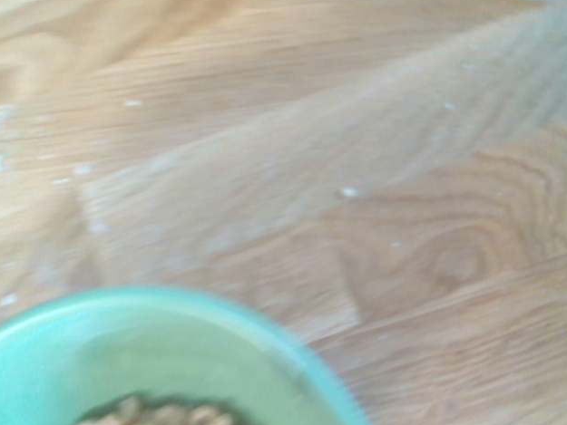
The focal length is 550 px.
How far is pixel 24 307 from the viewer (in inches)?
9.64

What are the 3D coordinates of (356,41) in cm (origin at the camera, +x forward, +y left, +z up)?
(24.4, -3.2, 7.6)

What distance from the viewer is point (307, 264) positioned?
0.756ft

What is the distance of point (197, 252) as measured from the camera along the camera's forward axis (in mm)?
238

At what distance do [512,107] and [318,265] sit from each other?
0.104 m

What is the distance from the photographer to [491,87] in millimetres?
233

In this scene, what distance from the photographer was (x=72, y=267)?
245mm

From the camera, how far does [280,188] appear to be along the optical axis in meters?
0.238

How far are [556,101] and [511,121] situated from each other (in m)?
0.020

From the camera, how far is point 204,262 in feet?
0.777

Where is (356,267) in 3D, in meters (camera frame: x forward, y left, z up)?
(0.227, -0.030, -0.023)

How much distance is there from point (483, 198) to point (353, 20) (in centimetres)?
9.7

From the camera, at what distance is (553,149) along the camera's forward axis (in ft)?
0.738

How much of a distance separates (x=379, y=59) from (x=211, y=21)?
0.080m

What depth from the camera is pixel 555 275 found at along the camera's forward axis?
21.7 cm

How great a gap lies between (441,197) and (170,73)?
0.134m

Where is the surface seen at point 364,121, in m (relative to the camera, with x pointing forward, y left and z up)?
(0.237, -0.035, 0.039)

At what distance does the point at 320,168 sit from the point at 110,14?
12.7cm
